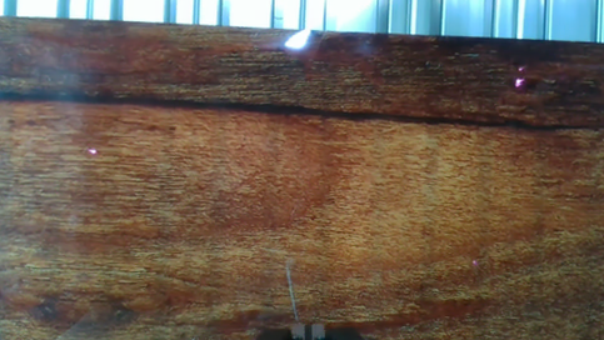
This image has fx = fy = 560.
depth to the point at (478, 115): 0.424 metres
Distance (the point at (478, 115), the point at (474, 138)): 0.017 metres
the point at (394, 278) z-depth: 0.424 metres
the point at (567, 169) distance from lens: 0.422 metres
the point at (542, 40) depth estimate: 0.425 metres
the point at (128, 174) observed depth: 0.430 metres
